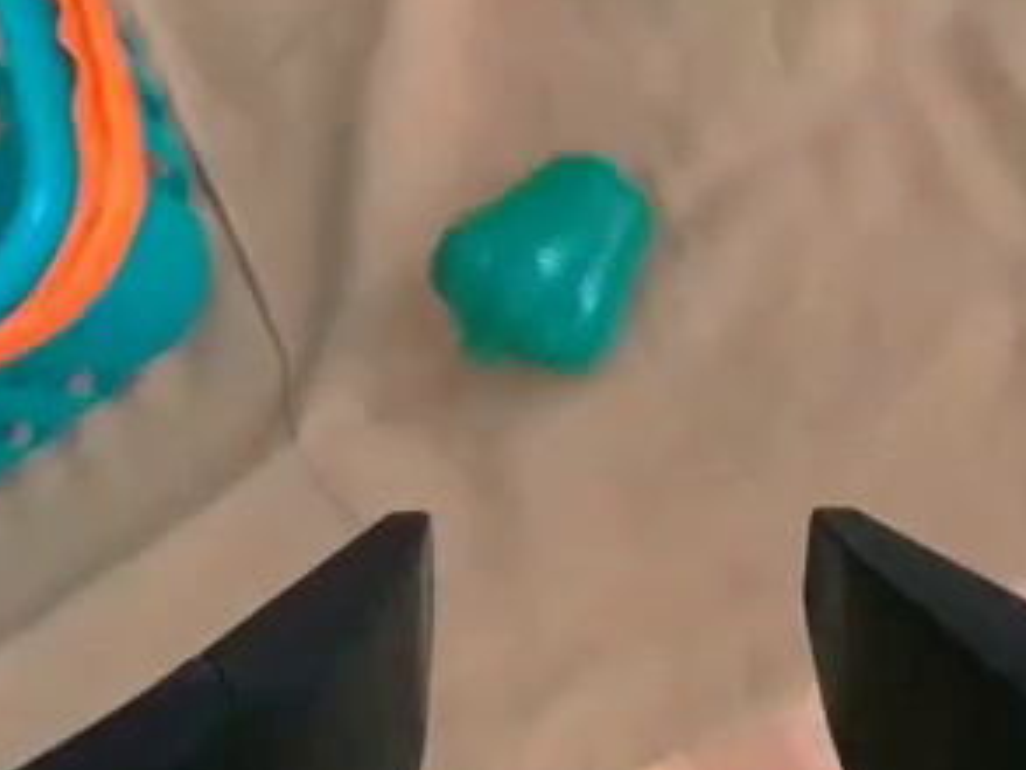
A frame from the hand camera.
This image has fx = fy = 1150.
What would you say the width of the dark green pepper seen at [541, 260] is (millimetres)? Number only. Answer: 55
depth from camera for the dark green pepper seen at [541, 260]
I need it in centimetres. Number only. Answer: 26.1
